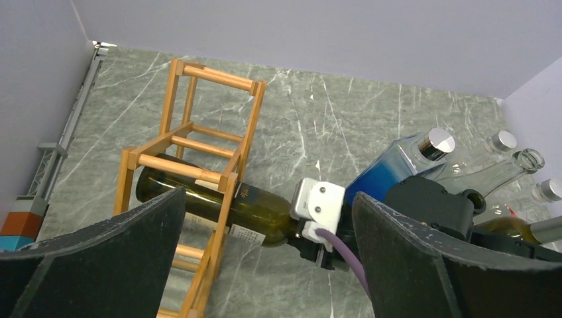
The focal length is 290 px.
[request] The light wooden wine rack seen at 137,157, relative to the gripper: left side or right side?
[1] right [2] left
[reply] 2
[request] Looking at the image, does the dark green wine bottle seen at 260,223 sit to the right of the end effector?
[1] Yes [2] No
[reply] 2
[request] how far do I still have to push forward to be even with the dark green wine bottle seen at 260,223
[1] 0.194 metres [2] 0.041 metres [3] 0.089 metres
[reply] 3
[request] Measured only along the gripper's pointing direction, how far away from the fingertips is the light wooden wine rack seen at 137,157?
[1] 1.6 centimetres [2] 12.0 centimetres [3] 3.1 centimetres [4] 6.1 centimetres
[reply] 2
